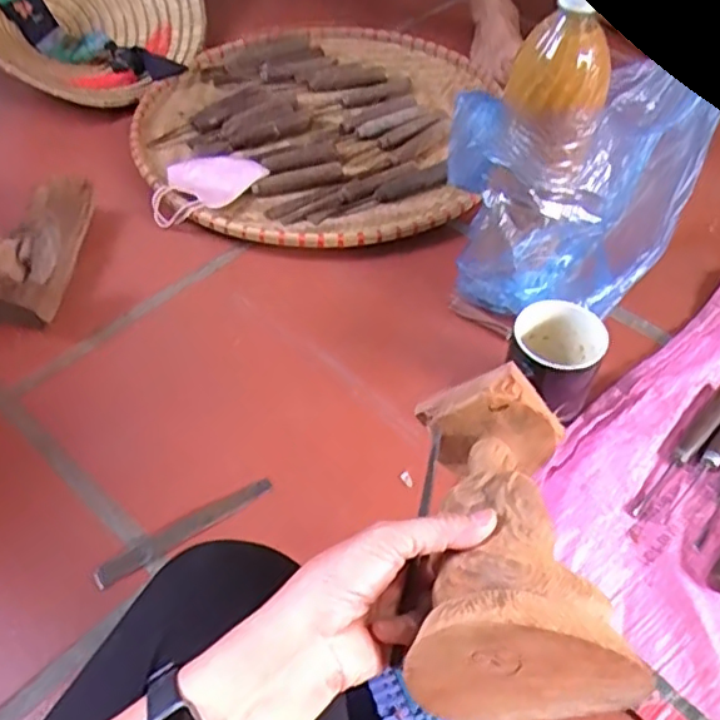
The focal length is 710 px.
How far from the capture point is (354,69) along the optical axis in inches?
43.75

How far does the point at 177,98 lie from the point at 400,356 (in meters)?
0.592

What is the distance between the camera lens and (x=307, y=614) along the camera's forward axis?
348mm

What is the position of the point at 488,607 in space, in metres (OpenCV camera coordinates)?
(0.061, 0.116, 0.335)

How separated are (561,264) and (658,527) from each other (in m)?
0.273

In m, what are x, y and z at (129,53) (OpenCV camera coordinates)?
(-0.369, -0.491, 1.143)

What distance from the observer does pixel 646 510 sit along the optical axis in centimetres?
61.9

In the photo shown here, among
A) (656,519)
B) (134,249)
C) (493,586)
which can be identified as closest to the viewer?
(493,586)

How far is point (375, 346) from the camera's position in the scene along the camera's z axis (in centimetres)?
74.0

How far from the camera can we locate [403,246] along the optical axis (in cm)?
82.6

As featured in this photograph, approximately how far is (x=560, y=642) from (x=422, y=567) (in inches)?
3.90

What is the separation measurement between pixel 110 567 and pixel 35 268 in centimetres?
30.1

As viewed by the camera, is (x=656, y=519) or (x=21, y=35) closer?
(x=656, y=519)

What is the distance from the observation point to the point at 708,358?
72.1 cm

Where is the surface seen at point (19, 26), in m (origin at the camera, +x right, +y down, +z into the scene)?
(-0.539, -0.527, 1.129)

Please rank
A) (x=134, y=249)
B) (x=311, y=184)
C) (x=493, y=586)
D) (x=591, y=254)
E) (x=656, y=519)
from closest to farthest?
(x=493, y=586) → (x=656, y=519) → (x=591, y=254) → (x=134, y=249) → (x=311, y=184)

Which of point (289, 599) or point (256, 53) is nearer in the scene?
point (289, 599)

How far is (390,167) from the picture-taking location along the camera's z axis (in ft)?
3.041

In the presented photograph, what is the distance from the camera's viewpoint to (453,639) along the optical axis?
342 millimetres

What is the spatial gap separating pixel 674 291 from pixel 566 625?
0.573 meters

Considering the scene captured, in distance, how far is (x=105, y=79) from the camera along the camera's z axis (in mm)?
1122

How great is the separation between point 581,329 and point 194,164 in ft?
1.833

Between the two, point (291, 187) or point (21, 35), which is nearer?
point (291, 187)
